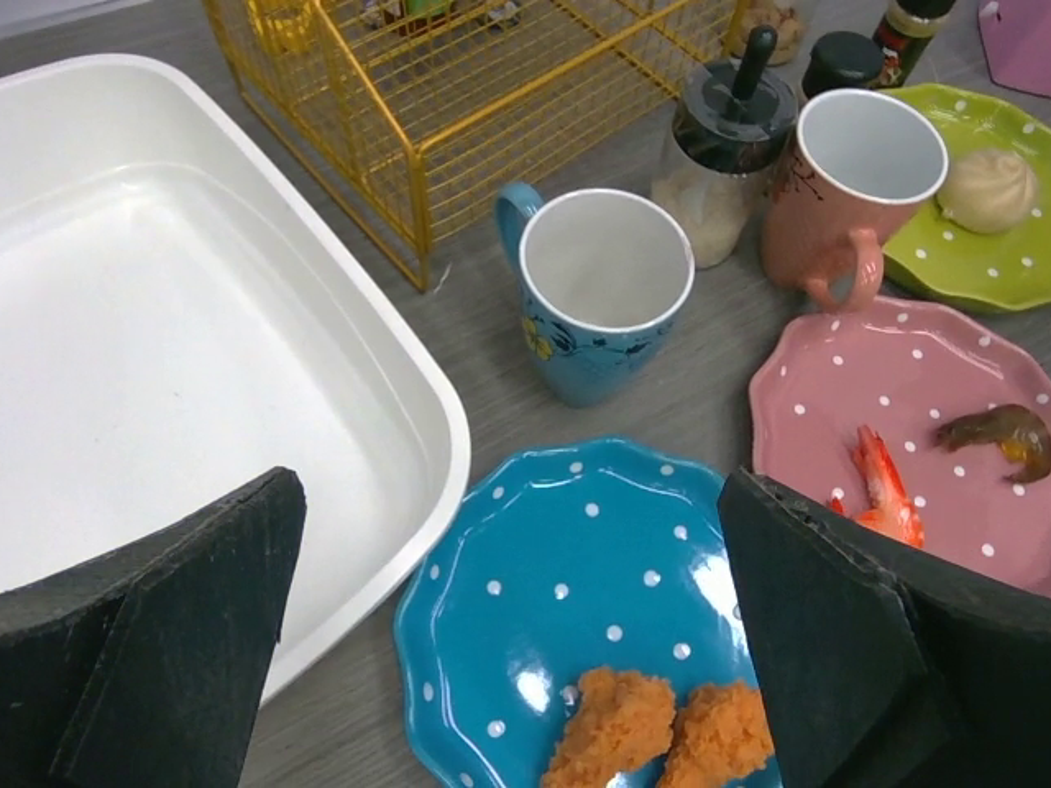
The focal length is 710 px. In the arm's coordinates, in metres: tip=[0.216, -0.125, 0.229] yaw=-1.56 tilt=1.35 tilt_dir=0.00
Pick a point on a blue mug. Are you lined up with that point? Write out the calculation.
Blue mug: pixel (596, 250)
Spot straight below the gripper: (501, 639)
Gap right in the image ≈ 0.044 m
Gap up in the image ≈ 0.182 m
Image right, in the arm's axes = (cos(yaw), sin(yaw)) = (cos(-1.56), sin(-1.56)) = (0.011, -1.000)
Image up, in the arm's axes = (-sin(yaw), cos(yaw)) = (1.000, 0.011)
Move = gap right × image right + gap up × image up = 0.044 × (0.011, -1.000) + 0.182 × (1.000, 0.011) = (0.182, -0.042) m
New position = tip + move = (0.216, -0.125) + (0.182, -0.042) = (0.398, -0.167) m
Distance to move = √(0.182² + (-0.042)²) = 0.187 m
Lined up (within 0.02 m)? 0.187 ≥ 0.02, so no
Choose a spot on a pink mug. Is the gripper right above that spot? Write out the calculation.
Pink mug: pixel (862, 171)
Spot straight below the gripper: (501, 639)
Gap right in the image ≈ 0.206 m
Gap up in the image ≈ 0.254 m
Image right, in the arm's axes = (cos(yaw), sin(yaw)) = (cos(-1.56), sin(-1.56)) = (0.011, -1.000)
Image up, in the arm's axes = (-sin(yaw), cos(yaw)) = (1.000, 0.011)
Move = gap right × image right + gap up × image up = 0.206 × (0.011, -1.000) + 0.254 × (1.000, 0.011) = (0.256, -0.203) m
New position = tip + move = (0.216, -0.125) + (0.256, -0.203) = (0.472, -0.328) m
Distance to move = √(0.256² + (-0.203)²) = 0.327 m
Lined up (within 0.02 m)? 0.327 ≥ 0.02, so no
